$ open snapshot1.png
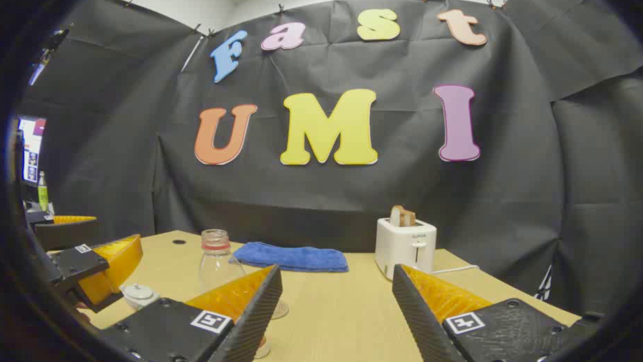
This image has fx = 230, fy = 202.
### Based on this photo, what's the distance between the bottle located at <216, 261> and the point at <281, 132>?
28.2 inches

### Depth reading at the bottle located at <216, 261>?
8.2 inches

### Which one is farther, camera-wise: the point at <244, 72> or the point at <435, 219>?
the point at <244, 72>

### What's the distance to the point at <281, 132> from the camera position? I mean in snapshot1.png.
33.7 inches

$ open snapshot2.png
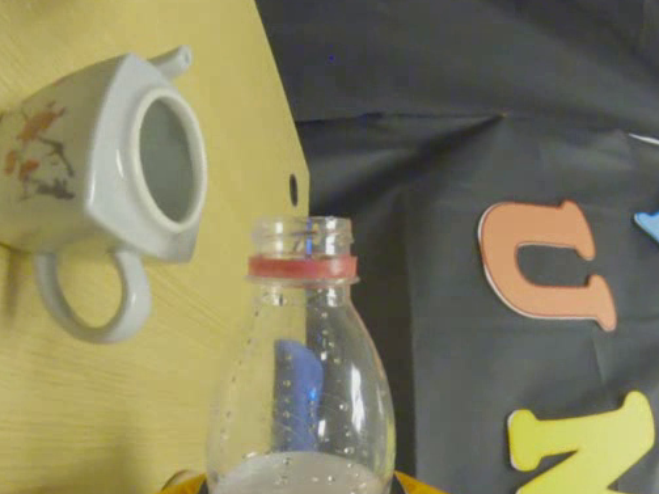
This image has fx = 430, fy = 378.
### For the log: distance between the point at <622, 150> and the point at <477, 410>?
27.3 inches

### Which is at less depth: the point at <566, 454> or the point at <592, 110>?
the point at <566, 454>

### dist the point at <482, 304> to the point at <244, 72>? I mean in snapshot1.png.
46.9 inches

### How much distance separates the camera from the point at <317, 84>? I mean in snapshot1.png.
32.8 inches

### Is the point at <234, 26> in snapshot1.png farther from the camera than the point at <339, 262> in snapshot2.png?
yep

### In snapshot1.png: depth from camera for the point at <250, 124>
35.2 inches

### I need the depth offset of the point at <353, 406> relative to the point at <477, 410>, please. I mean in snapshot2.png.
-19.5 inches

